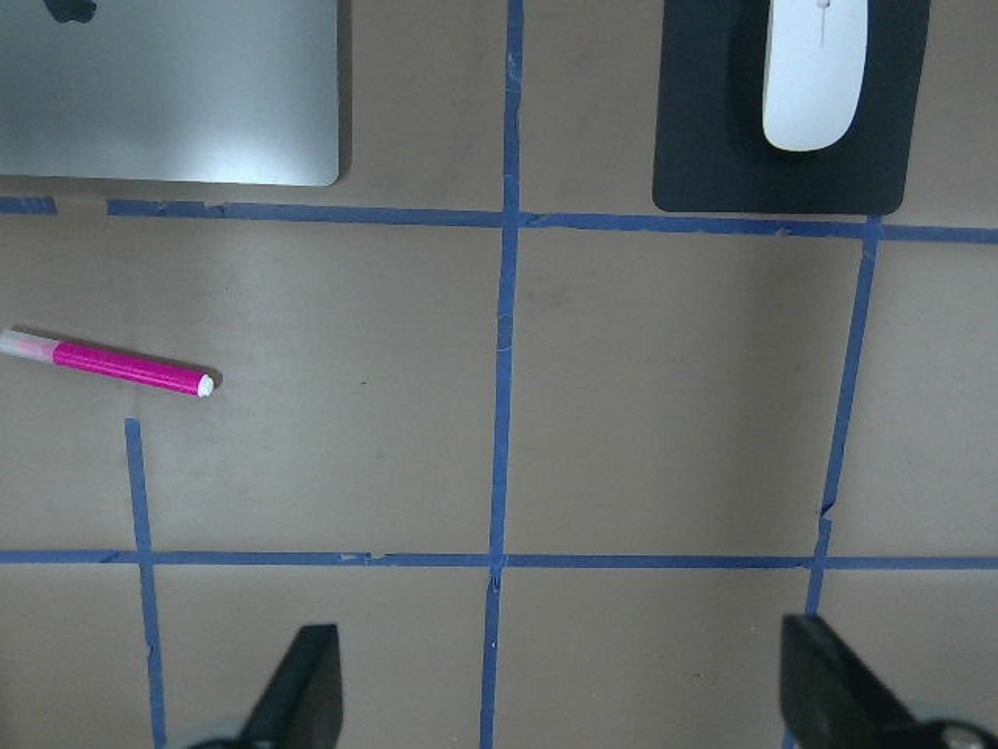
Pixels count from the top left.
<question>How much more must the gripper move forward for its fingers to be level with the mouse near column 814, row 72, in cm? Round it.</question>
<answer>29 centimeters</answer>
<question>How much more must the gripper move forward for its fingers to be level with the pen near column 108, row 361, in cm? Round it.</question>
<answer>31 centimeters</answer>
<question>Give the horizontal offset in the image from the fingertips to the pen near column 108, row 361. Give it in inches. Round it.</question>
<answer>10 inches left</answer>
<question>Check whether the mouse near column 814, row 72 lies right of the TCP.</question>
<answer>yes</answer>
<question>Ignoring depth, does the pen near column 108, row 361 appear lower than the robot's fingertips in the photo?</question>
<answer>no</answer>
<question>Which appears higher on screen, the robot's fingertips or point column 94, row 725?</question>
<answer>the robot's fingertips</answer>
